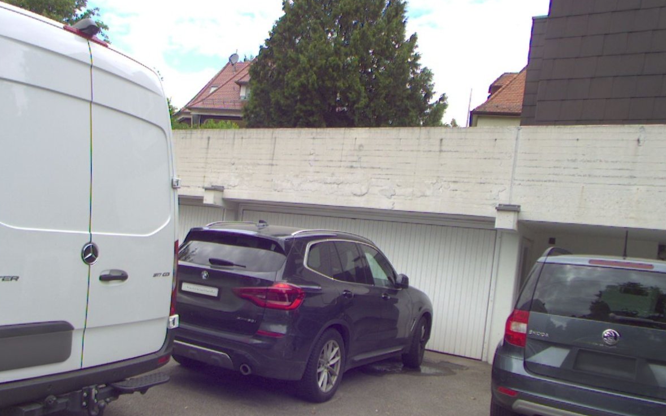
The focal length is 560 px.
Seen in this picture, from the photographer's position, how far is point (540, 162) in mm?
8394

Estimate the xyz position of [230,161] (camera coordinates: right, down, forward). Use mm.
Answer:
(-1994, -861, 10776)

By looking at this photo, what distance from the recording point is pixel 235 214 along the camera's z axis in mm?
11253

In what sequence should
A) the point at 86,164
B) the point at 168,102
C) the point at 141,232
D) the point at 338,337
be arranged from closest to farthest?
the point at 86,164, the point at 141,232, the point at 168,102, the point at 338,337

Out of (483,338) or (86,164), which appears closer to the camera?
(86,164)

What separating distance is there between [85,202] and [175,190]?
0.91 metres

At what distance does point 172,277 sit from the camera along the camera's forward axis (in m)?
4.06

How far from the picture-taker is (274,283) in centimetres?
482

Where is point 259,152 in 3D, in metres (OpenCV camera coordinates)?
(-1.40, -0.99, 10.53)

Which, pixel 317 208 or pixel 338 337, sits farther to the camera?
pixel 317 208

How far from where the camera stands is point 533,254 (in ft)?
34.2

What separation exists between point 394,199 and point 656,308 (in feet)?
17.3

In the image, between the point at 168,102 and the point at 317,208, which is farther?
the point at 317,208

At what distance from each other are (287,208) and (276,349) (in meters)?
6.24

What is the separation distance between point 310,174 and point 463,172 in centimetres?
263

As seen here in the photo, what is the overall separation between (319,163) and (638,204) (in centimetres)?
480

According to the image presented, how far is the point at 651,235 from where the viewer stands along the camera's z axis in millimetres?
8325

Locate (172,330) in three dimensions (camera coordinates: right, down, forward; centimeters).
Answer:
(-120, 88, 404)

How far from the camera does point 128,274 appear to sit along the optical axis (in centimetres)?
359

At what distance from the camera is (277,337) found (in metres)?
4.79

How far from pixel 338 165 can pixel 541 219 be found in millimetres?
3317

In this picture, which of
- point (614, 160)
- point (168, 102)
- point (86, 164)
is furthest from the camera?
point (614, 160)

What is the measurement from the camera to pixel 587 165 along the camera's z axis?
813cm
